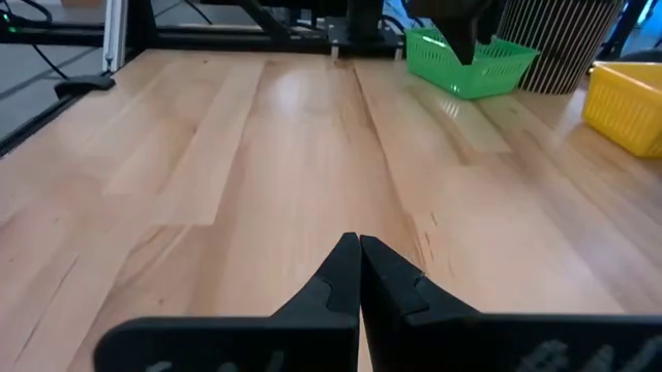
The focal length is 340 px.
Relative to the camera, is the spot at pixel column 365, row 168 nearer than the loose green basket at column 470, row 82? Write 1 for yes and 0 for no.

1

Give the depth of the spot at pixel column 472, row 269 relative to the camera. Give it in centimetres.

21.6 cm

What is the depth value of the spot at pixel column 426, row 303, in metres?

0.064 m

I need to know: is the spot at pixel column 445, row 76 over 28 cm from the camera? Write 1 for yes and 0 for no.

1

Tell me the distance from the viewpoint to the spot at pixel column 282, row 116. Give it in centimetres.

37.2 cm

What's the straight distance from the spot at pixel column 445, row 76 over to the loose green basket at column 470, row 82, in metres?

0.036 m

